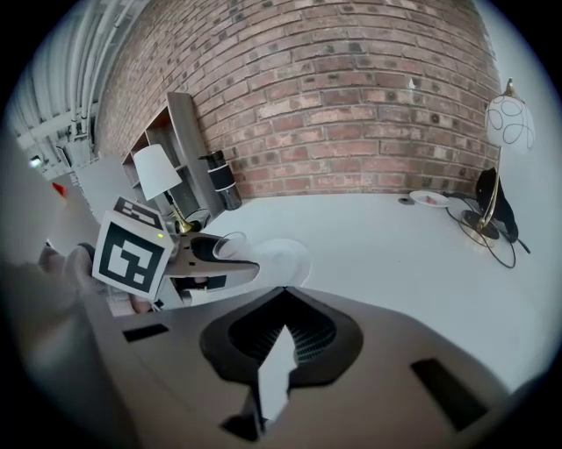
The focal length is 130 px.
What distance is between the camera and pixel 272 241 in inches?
13.01

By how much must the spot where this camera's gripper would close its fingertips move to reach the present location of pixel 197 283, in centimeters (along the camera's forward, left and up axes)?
(2.7, 9.6, -1.8)

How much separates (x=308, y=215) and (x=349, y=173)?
0.23 meters

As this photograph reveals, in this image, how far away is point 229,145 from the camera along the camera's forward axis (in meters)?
0.50

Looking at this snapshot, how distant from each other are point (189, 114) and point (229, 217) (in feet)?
1.65

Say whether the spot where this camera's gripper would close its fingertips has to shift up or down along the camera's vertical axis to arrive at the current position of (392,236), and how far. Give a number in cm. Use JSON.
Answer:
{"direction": "up", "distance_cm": 2.3}

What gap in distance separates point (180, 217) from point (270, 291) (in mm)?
571

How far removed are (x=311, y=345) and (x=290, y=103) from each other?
56.4 centimetres

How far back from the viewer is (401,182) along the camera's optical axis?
0.39 m

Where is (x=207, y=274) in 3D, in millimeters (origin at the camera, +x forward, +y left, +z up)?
(130, 84, -56)

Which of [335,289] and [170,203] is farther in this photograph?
[170,203]

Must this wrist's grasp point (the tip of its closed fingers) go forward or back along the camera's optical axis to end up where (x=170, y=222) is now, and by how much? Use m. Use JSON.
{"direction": "forward", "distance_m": 0.024}

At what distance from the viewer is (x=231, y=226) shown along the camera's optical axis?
0.45 m

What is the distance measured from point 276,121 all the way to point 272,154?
0.12 meters

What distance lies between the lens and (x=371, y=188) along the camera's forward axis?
0.45 meters

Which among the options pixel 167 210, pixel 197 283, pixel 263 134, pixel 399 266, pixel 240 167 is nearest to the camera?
pixel 197 283

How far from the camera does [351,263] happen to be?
0.24 meters

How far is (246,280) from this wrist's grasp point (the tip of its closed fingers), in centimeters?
8.0

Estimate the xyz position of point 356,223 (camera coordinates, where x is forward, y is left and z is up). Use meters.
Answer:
(0.340, -0.199, 0.002)

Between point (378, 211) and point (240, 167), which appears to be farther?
point (240, 167)

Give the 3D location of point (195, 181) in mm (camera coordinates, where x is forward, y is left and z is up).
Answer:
(498, 384, 185)

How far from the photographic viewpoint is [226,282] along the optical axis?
151mm

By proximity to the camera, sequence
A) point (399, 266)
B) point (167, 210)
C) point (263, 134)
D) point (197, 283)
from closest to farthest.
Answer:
point (197, 283) → point (399, 266) → point (263, 134) → point (167, 210)

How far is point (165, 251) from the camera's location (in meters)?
0.09

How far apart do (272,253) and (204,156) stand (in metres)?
0.43

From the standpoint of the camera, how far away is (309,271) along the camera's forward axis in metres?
0.25

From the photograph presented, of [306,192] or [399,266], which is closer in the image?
[399,266]
